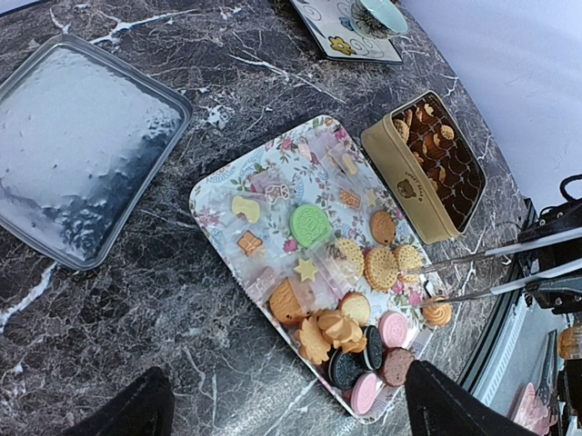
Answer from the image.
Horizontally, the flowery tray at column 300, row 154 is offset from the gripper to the right.
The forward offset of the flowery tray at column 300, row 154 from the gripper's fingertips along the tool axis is 27 cm.
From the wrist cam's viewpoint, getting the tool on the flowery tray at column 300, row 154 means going up.
